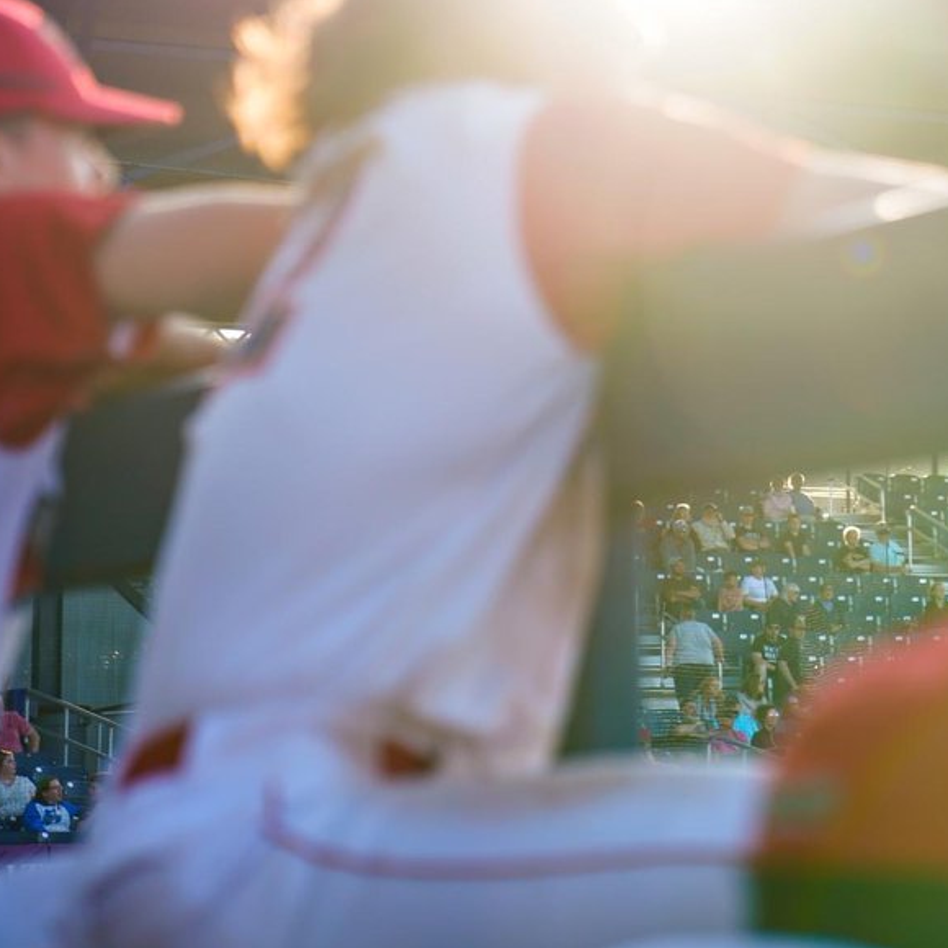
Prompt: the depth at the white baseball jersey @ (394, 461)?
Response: 2.82 meters.

